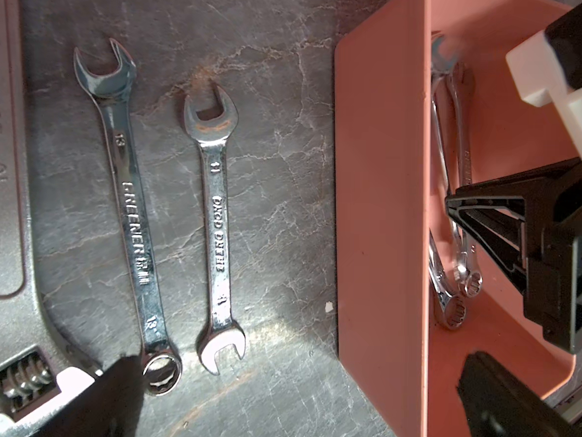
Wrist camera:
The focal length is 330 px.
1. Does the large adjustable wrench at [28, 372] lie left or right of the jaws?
It's left for the large adjustable wrench at [28, 372].
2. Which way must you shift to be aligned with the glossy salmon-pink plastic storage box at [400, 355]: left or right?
It's right for the glossy salmon-pink plastic storage box.
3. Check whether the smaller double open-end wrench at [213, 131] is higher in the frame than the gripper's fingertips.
Yes.
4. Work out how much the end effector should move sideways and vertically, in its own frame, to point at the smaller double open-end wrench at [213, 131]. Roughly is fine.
To line the gripper up with the smaller double open-end wrench at [213, 131] in its own frame, it should move 5 cm left and 3 cm up.
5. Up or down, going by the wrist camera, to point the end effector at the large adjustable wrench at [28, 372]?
Down.
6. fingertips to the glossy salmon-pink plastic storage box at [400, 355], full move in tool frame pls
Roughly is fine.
Shift 5 cm right, 6 cm down and 5 cm forward.
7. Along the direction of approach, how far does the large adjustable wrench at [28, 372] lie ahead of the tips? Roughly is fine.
Estimated 3 cm.
